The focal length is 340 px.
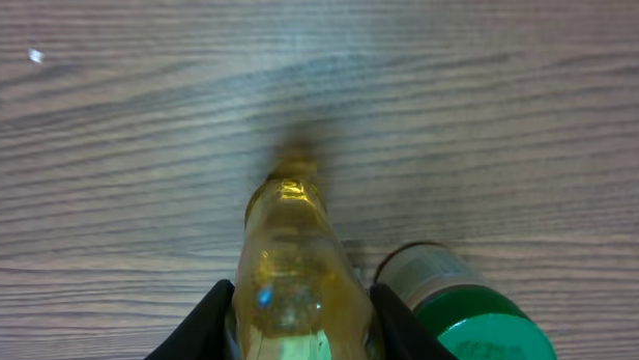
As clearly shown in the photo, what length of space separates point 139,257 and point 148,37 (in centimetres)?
13.7

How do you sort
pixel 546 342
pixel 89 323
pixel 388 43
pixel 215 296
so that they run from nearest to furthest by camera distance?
pixel 215 296 → pixel 546 342 → pixel 388 43 → pixel 89 323

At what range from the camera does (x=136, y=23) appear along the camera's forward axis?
0.191 meters

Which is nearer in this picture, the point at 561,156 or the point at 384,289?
the point at 384,289

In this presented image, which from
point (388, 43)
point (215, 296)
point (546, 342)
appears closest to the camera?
point (215, 296)

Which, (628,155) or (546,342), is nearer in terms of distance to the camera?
(546,342)

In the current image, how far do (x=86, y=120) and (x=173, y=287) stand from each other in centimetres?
11.8

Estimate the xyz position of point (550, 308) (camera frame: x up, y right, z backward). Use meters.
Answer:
(-0.092, 0.165, -0.240)

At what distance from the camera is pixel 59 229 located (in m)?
0.209

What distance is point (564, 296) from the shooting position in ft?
0.786

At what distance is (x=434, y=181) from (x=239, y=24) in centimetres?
15.4

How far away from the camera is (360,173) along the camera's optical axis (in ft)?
0.705

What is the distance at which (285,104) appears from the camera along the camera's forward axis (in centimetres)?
20.4

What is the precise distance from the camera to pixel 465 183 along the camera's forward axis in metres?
0.220

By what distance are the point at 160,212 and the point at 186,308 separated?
0.068 m

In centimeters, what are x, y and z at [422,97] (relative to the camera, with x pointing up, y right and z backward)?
(5.1, 6.4, -20.9)

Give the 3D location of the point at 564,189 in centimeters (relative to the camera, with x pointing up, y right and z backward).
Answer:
(-0.6, 16.4, -22.5)

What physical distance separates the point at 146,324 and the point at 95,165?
0.363 ft

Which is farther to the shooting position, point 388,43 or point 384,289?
point 388,43

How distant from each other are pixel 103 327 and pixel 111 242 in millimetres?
62

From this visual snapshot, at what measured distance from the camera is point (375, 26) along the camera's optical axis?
7.85 inches

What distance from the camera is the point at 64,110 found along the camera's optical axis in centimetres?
19.7

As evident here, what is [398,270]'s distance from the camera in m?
0.206
